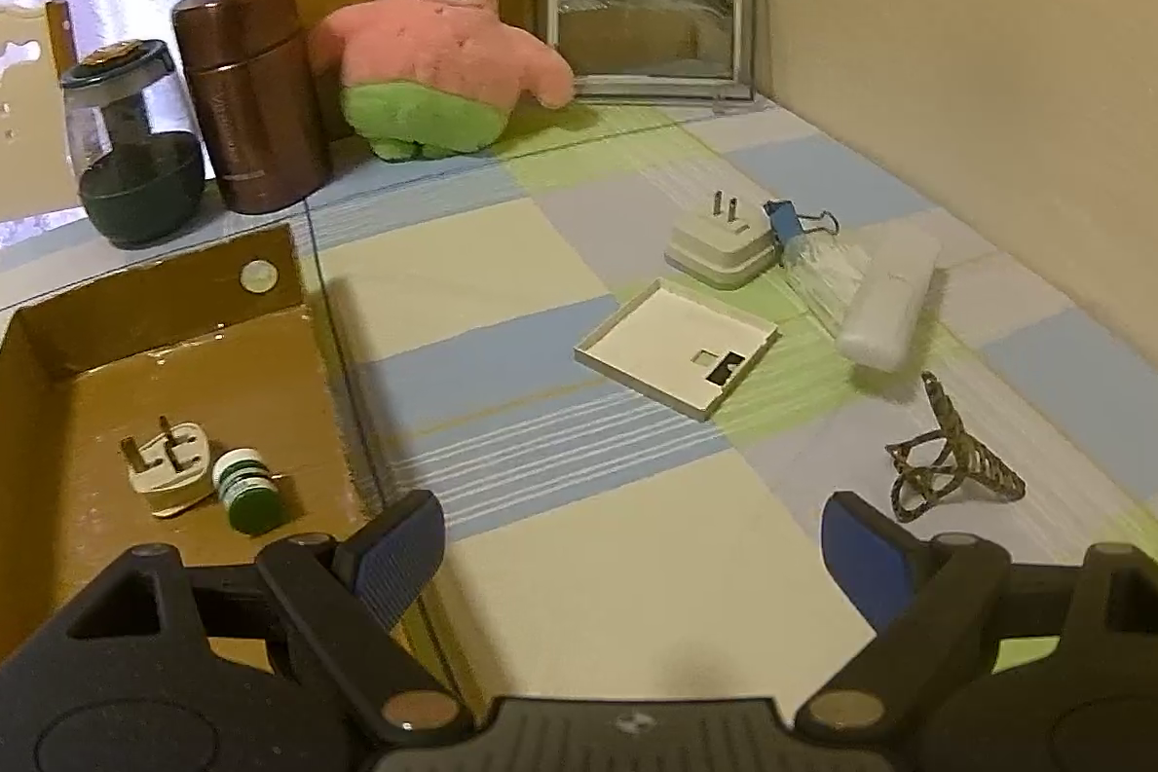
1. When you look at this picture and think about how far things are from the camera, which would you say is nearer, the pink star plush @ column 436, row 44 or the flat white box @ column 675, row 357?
The flat white box.
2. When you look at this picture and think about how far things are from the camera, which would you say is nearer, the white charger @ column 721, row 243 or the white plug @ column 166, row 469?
The white plug.
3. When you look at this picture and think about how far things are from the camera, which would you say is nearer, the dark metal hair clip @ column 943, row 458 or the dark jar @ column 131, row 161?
The dark metal hair clip.
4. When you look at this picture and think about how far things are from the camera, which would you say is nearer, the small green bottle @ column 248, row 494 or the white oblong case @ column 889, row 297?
The small green bottle.
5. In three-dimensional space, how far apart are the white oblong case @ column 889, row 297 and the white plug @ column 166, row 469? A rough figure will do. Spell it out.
Forty centimetres.
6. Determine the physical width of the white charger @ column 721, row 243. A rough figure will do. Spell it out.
Seven centimetres.
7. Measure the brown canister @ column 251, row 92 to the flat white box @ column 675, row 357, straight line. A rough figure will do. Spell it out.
Forty centimetres.
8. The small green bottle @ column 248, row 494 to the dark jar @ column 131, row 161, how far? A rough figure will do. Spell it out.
Thirty-seven centimetres.
